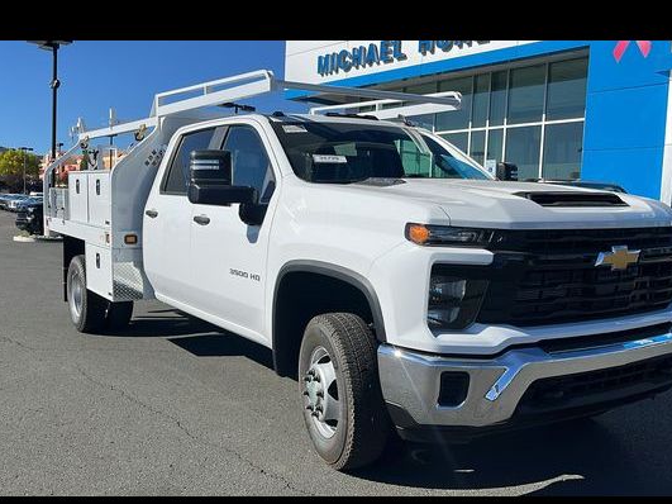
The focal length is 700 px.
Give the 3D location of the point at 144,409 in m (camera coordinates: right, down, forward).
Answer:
(-1.36, 1.12, 4.92)

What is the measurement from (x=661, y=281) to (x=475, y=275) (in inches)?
54.9

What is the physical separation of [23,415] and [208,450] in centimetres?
147

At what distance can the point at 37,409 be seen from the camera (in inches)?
191

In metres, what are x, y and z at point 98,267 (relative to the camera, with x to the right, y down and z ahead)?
(-2.28, 0.15, 6.67)

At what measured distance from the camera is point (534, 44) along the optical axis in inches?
615

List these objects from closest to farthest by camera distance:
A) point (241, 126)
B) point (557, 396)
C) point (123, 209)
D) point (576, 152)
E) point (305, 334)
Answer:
point (557, 396) < point (305, 334) < point (241, 126) < point (123, 209) < point (576, 152)

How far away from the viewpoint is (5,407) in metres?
4.90

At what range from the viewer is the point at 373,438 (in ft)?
11.9

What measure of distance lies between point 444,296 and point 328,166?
61.7 inches

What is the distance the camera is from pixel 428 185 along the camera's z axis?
414cm

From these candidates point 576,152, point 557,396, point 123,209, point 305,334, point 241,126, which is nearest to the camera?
point 557,396

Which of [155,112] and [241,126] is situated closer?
[241,126]

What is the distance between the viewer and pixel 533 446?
14.5ft

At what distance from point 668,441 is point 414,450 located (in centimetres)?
175

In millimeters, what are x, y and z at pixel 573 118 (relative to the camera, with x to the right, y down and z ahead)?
(5514, -3093, 16457)

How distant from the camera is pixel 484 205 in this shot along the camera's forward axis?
335 cm

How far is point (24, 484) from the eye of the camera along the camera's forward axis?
362 cm

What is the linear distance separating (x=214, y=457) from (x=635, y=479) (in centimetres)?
239

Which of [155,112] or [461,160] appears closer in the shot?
[461,160]

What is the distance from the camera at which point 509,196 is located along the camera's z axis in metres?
3.55

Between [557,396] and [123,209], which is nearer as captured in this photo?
[557,396]

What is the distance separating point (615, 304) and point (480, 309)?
2.86 ft
